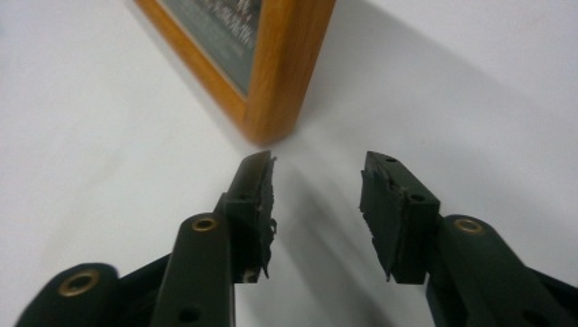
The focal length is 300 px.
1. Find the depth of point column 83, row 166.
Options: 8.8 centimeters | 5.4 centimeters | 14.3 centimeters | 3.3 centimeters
14.3 centimeters
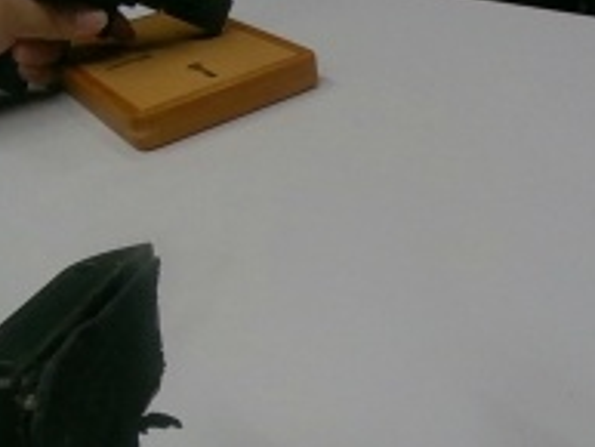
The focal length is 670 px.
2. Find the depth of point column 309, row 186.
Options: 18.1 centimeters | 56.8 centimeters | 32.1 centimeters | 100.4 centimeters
32.1 centimeters
